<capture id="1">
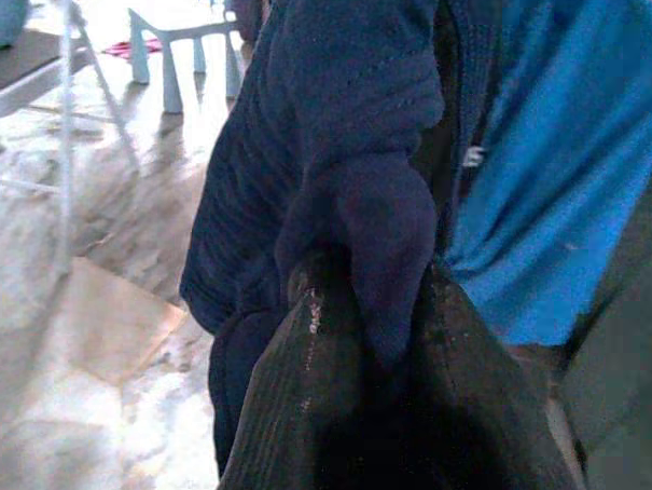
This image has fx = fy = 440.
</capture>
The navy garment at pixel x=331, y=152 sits 8.1 cm from the camera.
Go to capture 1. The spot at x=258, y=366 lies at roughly 6.3 cm from the camera.
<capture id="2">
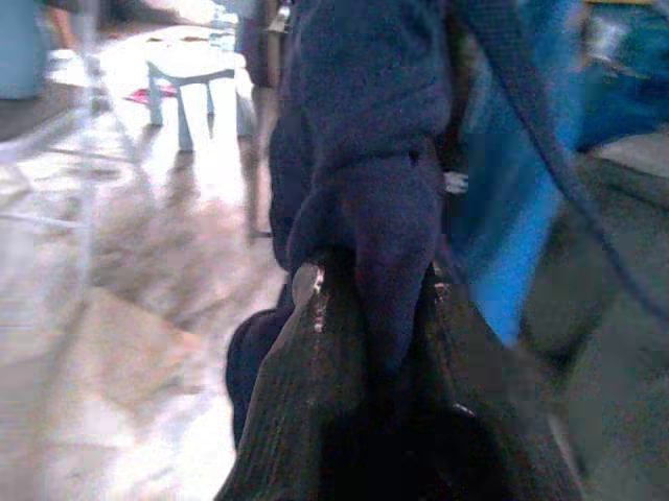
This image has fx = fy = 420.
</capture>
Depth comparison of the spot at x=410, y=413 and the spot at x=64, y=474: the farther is the spot at x=64, y=474.
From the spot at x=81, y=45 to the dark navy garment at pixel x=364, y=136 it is 110.1 cm.
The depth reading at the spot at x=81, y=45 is 92.3 cm.
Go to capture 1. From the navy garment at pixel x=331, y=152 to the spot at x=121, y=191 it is 126.3 cm.
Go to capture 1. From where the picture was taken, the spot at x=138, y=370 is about 85.0 cm away.
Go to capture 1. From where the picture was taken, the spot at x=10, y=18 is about 84.3 cm away.
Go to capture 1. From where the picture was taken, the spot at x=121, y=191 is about 120.4 cm away.
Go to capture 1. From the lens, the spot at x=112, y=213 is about 113.9 cm away.
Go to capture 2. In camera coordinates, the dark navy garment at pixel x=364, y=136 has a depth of 7.5 cm.
